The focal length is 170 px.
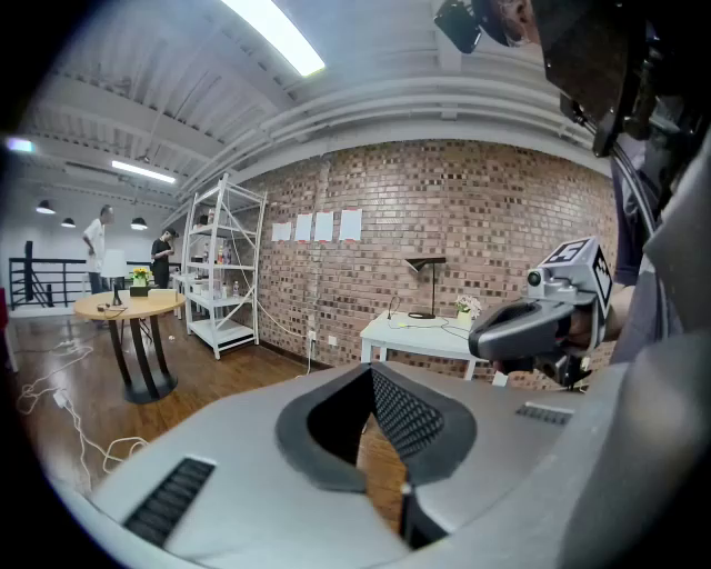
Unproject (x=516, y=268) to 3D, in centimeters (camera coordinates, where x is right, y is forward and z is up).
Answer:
(116.1, 107.5, 7.9)

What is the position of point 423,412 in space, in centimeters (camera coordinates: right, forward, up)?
(2.1, 5.3, -5.2)

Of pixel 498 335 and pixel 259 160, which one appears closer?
pixel 498 335

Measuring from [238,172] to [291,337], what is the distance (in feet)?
9.04

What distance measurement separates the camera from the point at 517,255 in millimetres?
1070

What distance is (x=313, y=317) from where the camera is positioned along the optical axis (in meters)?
1.60

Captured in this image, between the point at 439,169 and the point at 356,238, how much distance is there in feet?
3.13

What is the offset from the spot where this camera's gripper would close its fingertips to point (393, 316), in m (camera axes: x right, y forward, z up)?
(0.175, 1.093, -0.223)

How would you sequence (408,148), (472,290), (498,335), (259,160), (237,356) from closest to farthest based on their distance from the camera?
1. (498,335)
2. (472,290)
3. (408,148)
4. (237,356)
5. (259,160)

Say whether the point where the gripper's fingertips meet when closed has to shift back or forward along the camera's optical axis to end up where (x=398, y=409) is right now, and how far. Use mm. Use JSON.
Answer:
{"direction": "back", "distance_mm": 42}

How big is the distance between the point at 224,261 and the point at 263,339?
3.412 feet

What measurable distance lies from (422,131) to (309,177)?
125.5cm

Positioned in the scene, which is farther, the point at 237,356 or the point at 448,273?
the point at 237,356

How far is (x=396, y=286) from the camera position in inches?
53.90

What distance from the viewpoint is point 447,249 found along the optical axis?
1.24 metres

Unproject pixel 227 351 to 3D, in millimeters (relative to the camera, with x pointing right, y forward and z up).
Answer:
(-1604, 1480, -832)

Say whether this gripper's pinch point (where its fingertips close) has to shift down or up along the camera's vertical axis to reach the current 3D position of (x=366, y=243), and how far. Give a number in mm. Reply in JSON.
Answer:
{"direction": "up", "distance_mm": 355}

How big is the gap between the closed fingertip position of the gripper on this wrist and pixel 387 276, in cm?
129.1

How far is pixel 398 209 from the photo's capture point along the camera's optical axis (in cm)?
135.2

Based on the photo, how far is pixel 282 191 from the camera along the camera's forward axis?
5.700 ft

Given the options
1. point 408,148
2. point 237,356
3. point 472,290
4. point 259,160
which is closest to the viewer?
point 472,290

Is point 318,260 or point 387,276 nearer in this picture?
point 387,276

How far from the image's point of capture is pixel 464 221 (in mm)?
1196

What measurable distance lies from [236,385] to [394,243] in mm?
1838

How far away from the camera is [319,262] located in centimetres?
158.0

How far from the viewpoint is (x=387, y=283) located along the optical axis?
139.1 centimetres

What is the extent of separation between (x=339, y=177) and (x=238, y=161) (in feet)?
5.51
